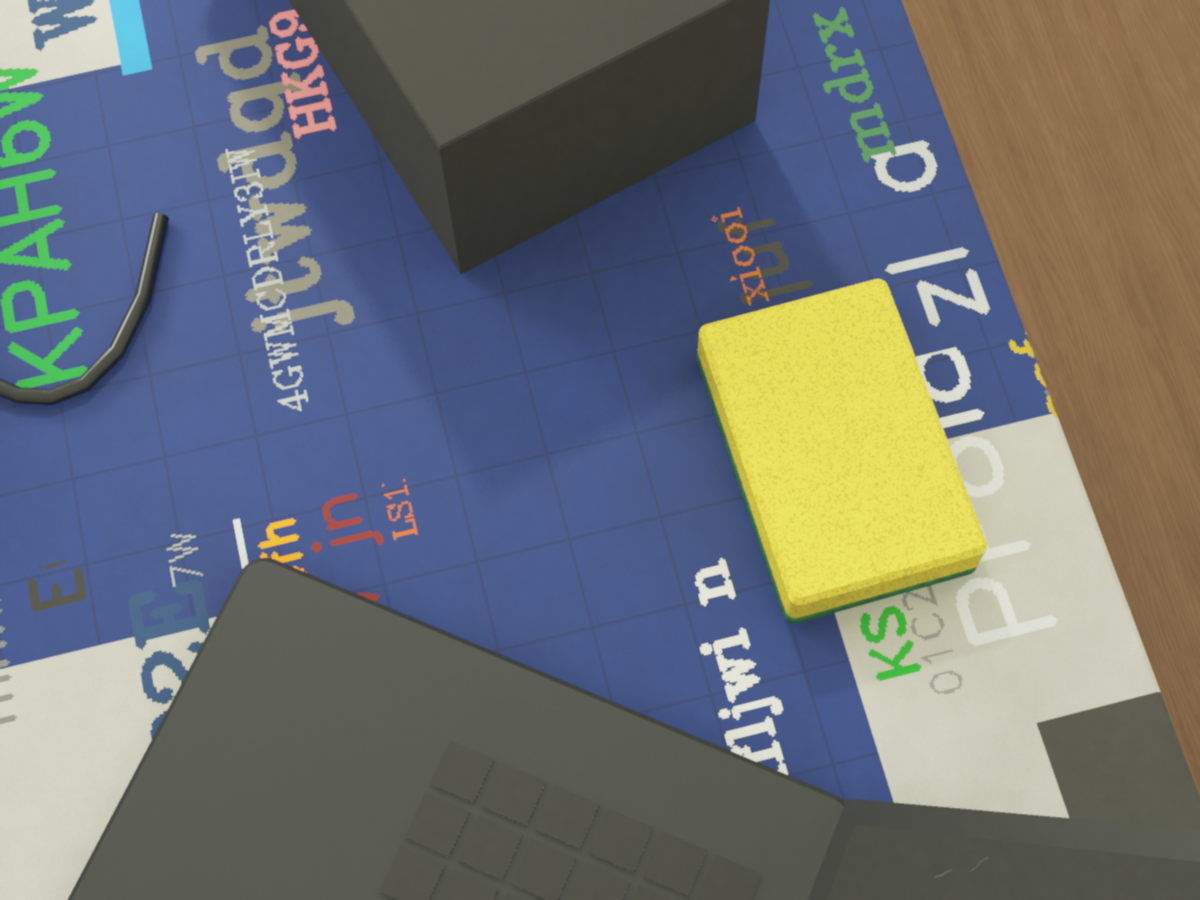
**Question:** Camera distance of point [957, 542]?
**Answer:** 642 millimeters

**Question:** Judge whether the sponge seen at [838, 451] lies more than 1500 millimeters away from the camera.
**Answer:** no

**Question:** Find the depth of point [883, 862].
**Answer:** 590 millimeters

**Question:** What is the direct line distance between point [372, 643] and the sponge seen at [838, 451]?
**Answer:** 172 millimeters

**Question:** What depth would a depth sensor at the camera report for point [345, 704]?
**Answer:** 637 millimeters

